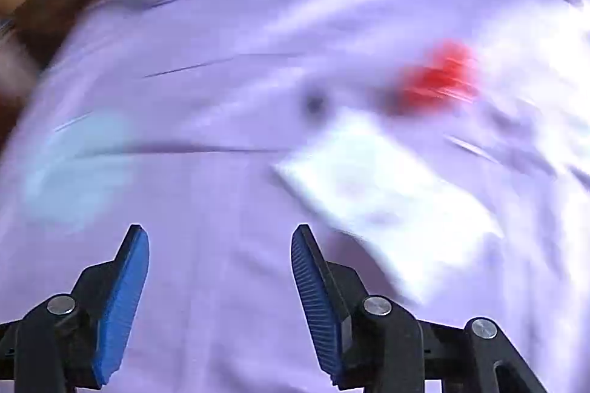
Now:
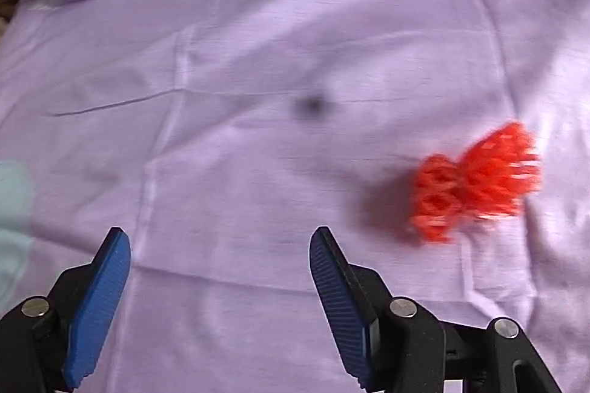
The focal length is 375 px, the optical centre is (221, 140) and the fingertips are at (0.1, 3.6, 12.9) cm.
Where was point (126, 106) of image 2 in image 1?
[203, 67]
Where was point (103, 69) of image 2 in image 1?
[180, 46]
